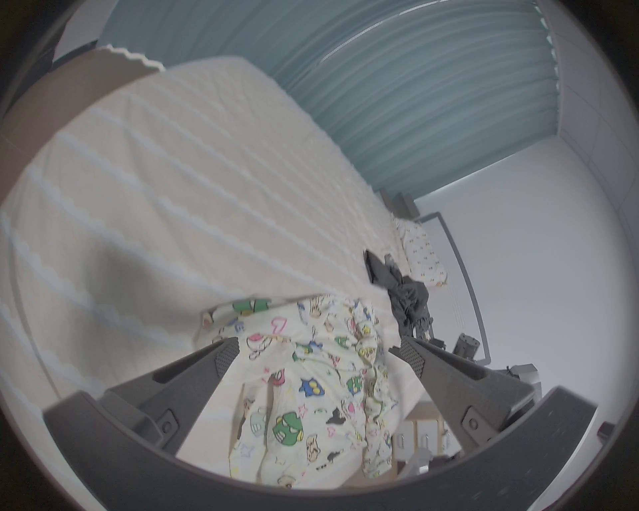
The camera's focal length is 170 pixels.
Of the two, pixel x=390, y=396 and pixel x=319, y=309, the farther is pixel x=390, y=396.
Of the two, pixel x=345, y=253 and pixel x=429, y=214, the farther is pixel x=429, y=214.
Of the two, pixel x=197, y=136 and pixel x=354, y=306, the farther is pixel x=354, y=306.
